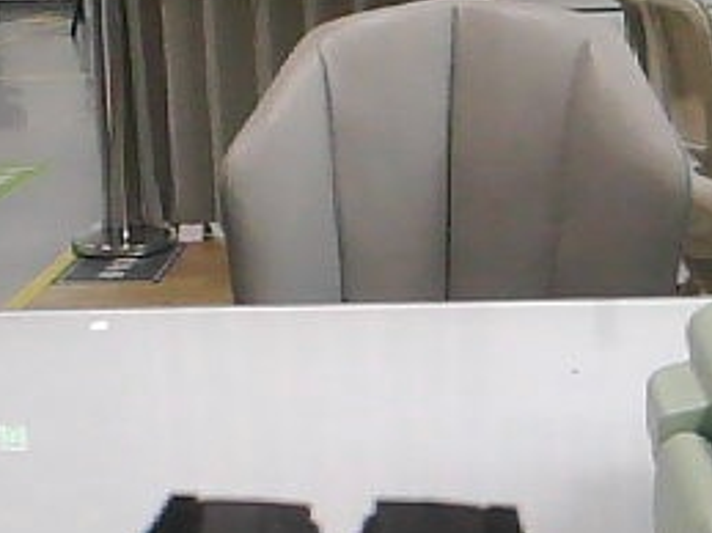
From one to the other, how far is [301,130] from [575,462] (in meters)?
0.847

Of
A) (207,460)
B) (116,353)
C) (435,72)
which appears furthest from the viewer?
(435,72)

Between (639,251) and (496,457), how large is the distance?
76.5 cm

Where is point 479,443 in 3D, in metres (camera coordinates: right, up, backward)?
(0.065, -0.093, -0.708)

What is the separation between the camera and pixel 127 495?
2.166 feet

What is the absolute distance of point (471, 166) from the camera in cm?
153.0

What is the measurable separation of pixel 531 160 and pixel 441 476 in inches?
34.36

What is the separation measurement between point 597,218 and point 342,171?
11.27 inches

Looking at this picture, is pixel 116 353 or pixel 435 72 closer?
pixel 116 353

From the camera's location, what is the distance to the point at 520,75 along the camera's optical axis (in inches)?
59.19

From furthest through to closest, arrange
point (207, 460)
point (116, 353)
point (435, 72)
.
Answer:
point (435, 72) > point (116, 353) > point (207, 460)

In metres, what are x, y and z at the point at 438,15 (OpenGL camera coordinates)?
(0.093, 0.284, -1.528)

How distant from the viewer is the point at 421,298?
1.555 meters

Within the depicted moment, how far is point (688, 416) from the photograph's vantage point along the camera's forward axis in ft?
1.650

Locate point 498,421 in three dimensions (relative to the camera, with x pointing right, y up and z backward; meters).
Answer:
(0.078, -0.085, -0.736)

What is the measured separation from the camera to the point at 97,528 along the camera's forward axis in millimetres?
624

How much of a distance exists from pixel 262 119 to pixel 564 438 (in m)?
0.814

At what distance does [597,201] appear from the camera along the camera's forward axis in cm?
144.8

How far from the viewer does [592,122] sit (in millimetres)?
1456

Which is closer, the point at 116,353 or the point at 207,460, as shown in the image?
the point at 207,460

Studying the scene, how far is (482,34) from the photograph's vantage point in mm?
1520

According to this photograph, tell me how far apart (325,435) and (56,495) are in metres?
0.148
